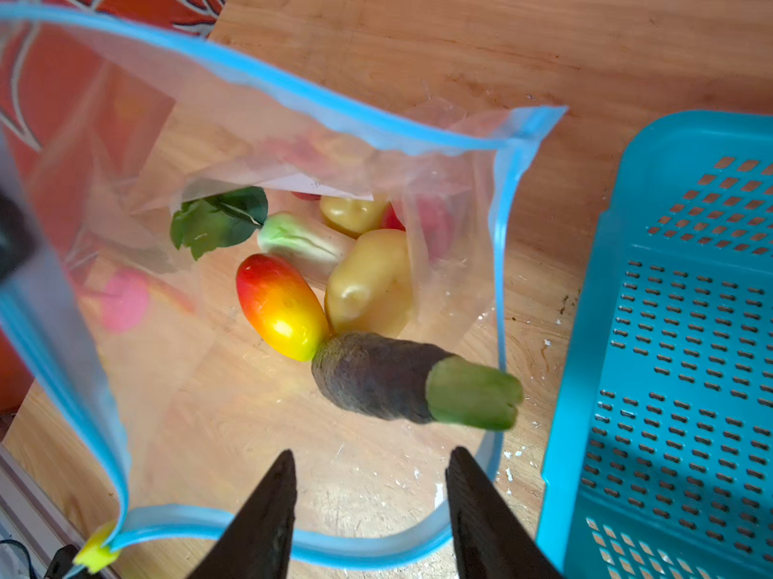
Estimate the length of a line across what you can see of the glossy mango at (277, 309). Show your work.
Actual size ≈ 4.4 cm
Edge pixels: (255, 329), (308, 284)
Size in pixels = √((308 - 255)² + (329 - 284)²) = 70 px
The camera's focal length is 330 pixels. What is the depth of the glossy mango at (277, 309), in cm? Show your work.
Distance = focal length × actual size / size in pixels = 330 × 4.4 / 70 = 20.7 cm
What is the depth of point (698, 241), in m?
0.24
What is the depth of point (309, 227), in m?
0.25
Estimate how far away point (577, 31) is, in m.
0.31
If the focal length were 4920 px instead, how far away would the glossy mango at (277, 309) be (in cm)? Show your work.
Distance = focal length × actual size / size in pixels = 4920 × 4.4 / 70 = 309.3 cm
